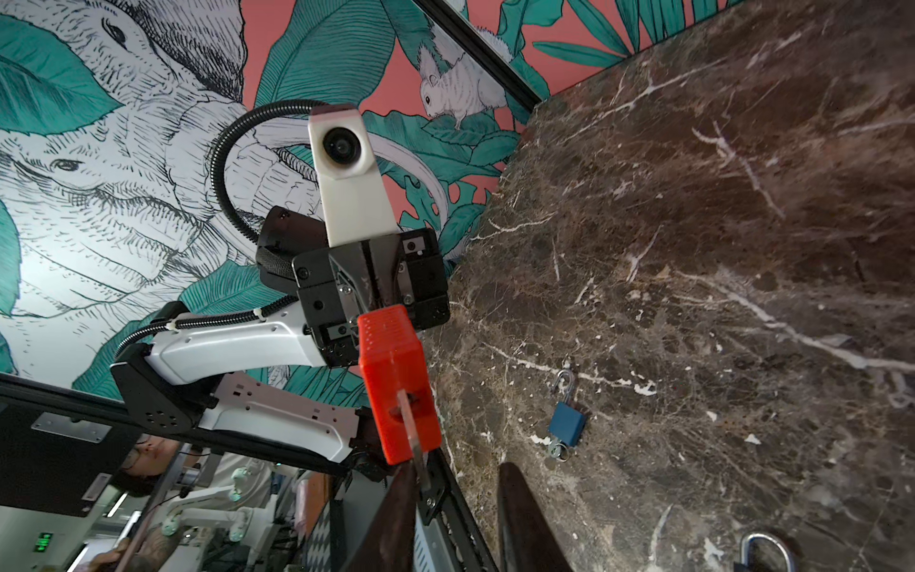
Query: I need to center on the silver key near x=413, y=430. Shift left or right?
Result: Aligning the TCP with the silver key near x=413, y=430 requires a shift to the left.
